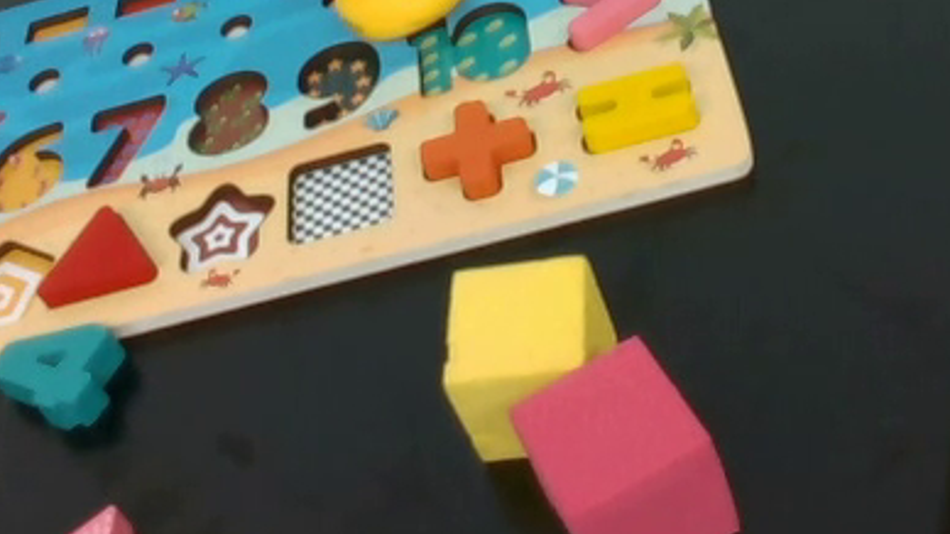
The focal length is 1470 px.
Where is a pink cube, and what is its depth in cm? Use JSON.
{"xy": [628, 466], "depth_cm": 29.0}
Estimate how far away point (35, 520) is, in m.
0.369
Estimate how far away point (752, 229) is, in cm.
37.1
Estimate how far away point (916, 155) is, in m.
0.374
